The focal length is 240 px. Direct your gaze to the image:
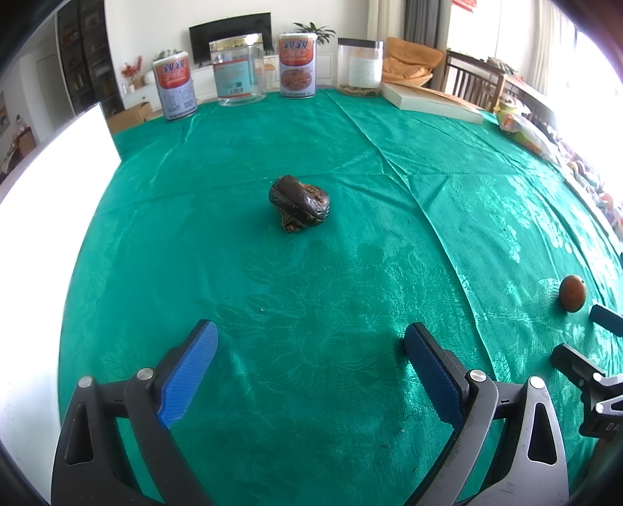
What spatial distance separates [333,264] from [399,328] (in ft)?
0.171

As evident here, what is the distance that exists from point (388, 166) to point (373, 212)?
0.073m

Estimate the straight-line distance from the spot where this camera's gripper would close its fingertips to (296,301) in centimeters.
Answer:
1.4

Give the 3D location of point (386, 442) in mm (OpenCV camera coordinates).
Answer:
(35, 83, 80)

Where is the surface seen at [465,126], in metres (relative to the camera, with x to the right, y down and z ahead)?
(0.279, -0.234, 0.314)

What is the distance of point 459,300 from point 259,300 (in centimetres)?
11.7

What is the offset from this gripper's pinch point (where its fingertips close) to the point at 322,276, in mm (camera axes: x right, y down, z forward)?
(8, -24, 4)

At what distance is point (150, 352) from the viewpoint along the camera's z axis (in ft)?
0.341

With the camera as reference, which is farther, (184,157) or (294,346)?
(184,157)

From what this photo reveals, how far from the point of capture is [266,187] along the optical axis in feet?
0.603

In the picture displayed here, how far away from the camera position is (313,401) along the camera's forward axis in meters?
0.094

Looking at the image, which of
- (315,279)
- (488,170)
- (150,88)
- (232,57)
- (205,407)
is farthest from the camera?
(150,88)

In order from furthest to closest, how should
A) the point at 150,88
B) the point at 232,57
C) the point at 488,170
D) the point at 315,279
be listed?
the point at 150,88 → the point at 232,57 → the point at 488,170 → the point at 315,279

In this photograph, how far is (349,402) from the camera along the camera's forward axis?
0.094 m

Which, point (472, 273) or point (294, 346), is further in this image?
point (472, 273)

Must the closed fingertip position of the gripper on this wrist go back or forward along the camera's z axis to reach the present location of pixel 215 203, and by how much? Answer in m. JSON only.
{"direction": "forward", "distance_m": 0.043}

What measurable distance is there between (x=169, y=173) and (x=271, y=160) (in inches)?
4.21

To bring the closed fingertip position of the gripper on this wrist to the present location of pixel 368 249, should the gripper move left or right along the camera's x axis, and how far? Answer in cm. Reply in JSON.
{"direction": "right", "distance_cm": 3.7}

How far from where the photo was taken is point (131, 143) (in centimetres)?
27.8

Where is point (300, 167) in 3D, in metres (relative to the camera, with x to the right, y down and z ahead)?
(-0.008, -0.079, 0.201)

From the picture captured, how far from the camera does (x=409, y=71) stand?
1.280 meters

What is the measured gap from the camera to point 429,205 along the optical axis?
173 mm

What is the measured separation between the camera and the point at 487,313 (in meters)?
0.116

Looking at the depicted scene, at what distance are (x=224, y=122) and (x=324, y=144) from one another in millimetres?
161

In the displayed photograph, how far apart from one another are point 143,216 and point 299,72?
0.320m

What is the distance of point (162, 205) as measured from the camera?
176 mm

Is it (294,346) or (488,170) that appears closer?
(294,346)
